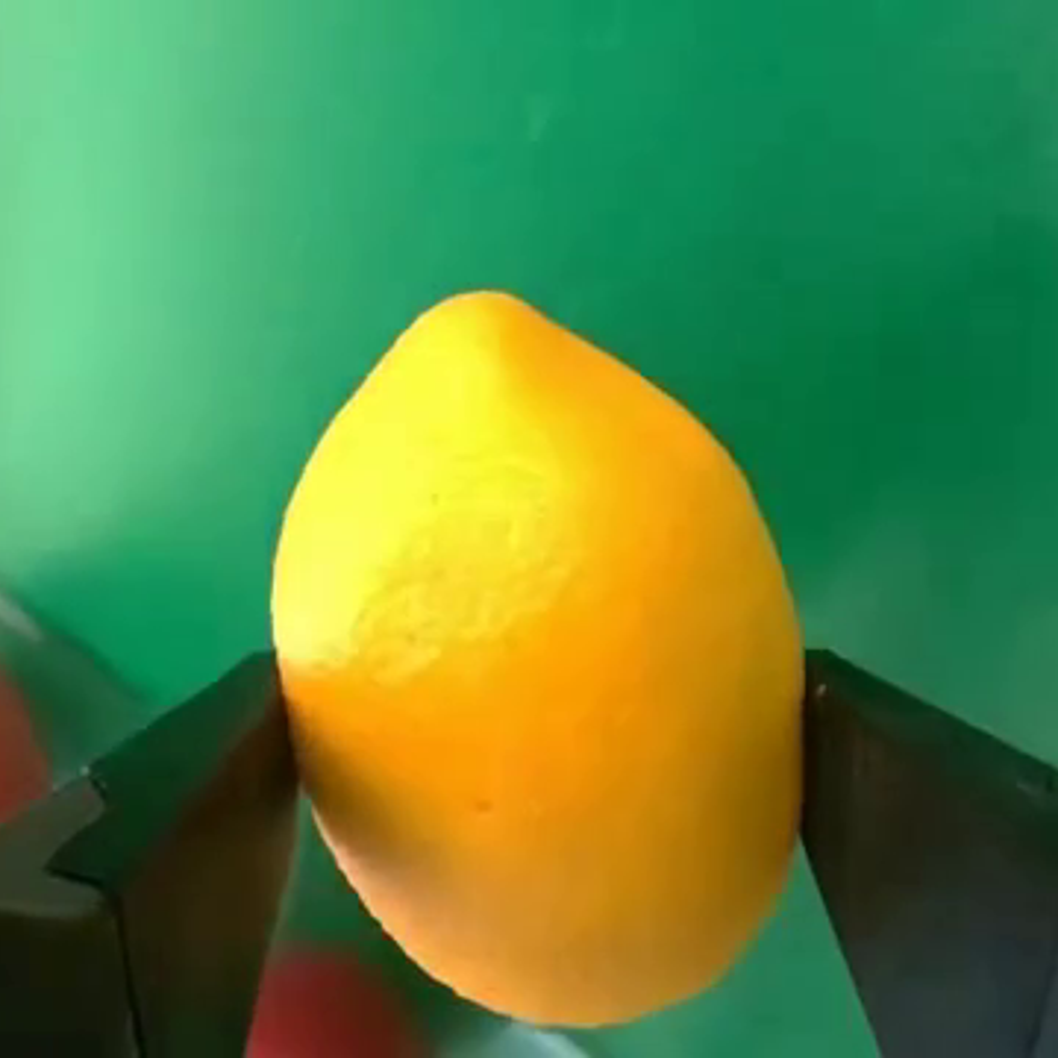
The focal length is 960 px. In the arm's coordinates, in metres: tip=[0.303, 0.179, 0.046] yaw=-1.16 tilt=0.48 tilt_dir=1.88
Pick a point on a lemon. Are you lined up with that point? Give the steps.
Lemon: pixel (539, 653)
Where the gripper would land: (546, 703)
Offset right in the picture ≈ 0.008 m
Offset up in the picture ≈ 0.016 m
Picture right, in the arm's axes = (cos(yaw), sin(yaw)) = (cos(-1.16), sin(-1.16)) = (0.399, -0.917)
Picture up, in the arm's axes = (-sin(yaw), cos(yaw)) = (0.917, 0.399)
Move = offset right * picture right + offset up * picture up = 0.008 * (0.399, -0.917) + 0.016 * (0.917, 0.399) = (0.018, -0.001) m
Target = tip + move = (0.303, 0.179) + (0.018, -0.001) = (0.321, 0.178) m
Length of the move = sqrt(0.018^2 + (-0.001)^2) = 0.018 m
Lined up (within 0.02 m)? 0.018 < 0.02, so yes
